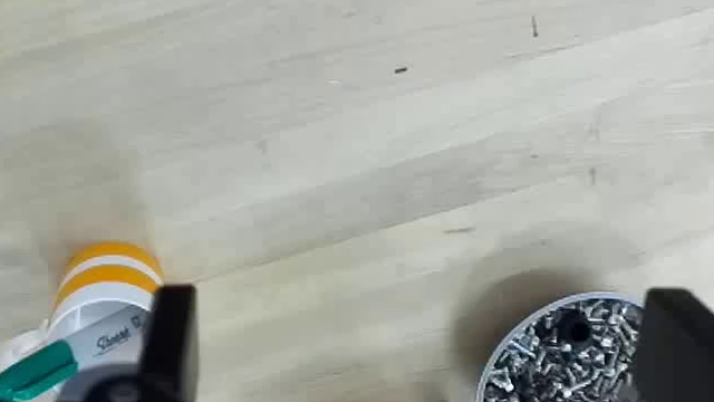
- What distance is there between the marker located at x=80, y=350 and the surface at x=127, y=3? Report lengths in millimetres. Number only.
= 193
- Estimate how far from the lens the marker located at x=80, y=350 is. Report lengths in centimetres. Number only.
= 42.9
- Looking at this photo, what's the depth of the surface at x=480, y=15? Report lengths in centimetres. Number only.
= 50.4
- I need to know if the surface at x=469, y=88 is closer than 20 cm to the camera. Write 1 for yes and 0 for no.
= 0
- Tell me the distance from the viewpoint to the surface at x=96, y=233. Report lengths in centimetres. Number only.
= 49.2
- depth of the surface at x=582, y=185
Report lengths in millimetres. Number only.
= 566
